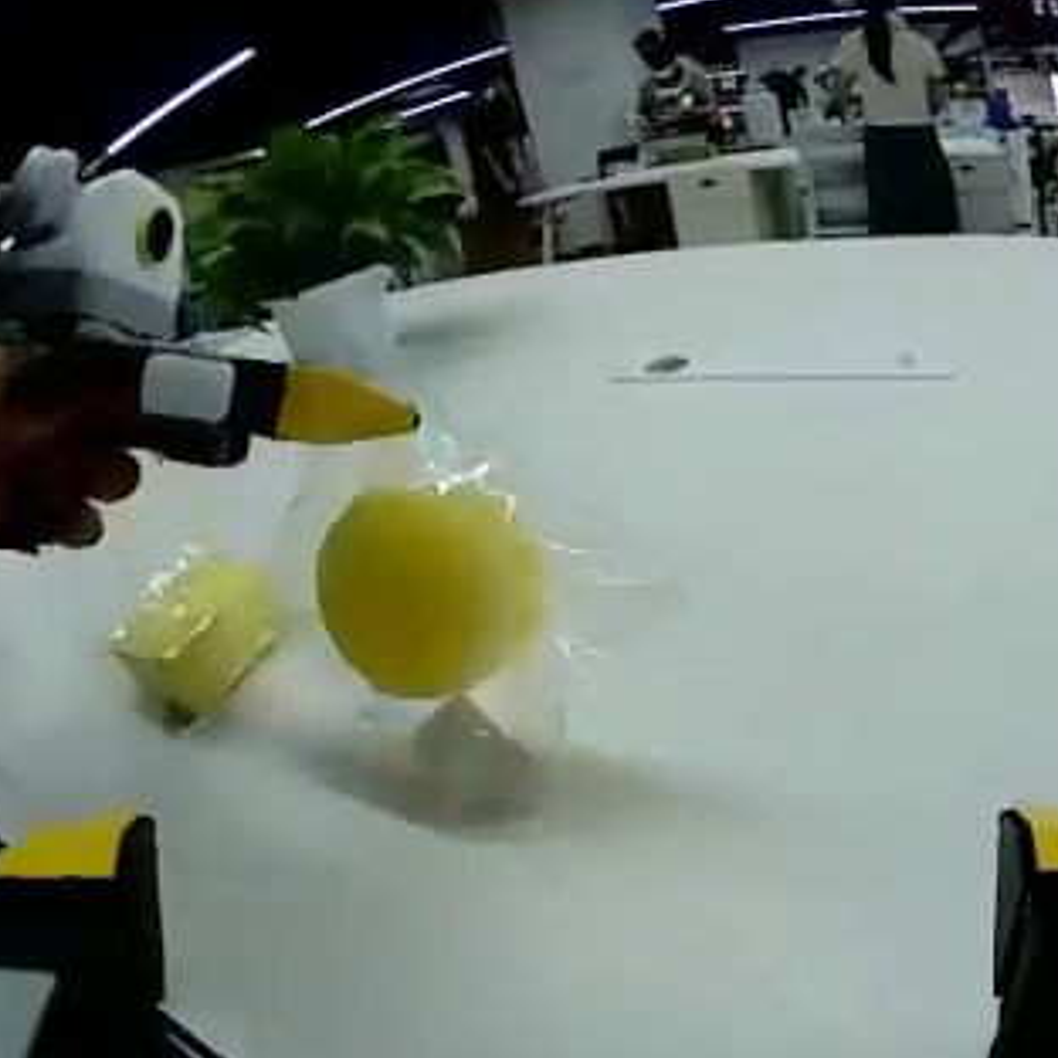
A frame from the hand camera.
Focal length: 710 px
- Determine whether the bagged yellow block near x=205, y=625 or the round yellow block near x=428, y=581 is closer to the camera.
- The round yellow block
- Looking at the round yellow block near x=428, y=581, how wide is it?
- Around 8.6 cm
